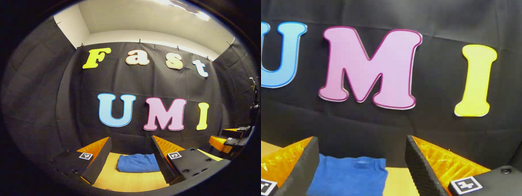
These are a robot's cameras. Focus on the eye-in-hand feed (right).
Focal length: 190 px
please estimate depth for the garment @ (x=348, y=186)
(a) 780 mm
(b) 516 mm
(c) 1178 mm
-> b
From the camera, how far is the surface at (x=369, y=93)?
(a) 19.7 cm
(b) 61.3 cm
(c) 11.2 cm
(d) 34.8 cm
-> b
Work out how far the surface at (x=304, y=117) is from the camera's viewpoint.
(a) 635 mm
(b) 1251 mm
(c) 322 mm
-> a
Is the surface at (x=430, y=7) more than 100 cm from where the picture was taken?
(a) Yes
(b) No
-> b
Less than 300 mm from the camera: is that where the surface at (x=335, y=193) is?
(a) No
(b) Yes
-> a
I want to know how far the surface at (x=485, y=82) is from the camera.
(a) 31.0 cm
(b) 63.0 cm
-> b
